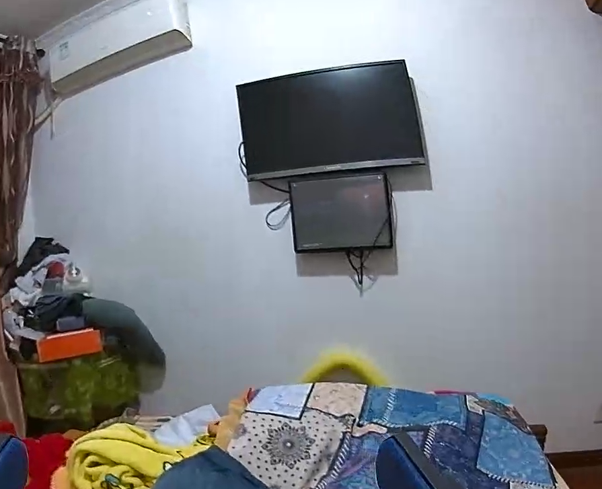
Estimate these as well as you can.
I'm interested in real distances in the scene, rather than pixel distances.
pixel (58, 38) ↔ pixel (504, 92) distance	232 cm
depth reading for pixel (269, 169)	168 cm
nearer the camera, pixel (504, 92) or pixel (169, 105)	Pixel (504, 92)
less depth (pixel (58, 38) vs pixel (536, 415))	Pixel (536, 415)
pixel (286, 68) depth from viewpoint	172 cm
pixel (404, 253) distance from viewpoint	162 cm
